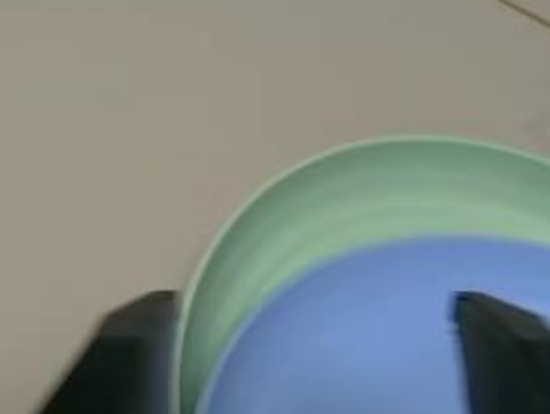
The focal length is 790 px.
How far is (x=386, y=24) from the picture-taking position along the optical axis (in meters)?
0.366

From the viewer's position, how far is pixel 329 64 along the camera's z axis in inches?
13.17

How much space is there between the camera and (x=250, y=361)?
0.573 ft

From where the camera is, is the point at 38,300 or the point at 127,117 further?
the point at 127,117

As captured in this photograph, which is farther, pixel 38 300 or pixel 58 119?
pixel 58 119

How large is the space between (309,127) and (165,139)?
0.057 metres

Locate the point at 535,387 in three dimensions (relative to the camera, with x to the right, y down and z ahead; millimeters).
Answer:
(32, 22, 94)

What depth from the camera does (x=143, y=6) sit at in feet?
1.091

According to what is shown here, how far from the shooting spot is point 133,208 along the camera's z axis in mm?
255

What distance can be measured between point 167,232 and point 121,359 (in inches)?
6.07

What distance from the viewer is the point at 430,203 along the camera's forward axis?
0.265 metres

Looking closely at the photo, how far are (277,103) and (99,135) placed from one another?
7.2cm

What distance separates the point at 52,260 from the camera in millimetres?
235

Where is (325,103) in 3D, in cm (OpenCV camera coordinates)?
(2.0, -4.0, 31.4)

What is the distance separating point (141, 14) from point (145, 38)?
1.6cm

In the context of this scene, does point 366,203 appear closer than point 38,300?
No

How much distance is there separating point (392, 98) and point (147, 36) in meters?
0.103

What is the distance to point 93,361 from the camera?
0.318ft

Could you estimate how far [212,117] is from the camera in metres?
0.294

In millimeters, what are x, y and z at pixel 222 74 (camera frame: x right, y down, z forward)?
(-21, -52, 313)

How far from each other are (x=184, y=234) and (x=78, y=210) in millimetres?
35
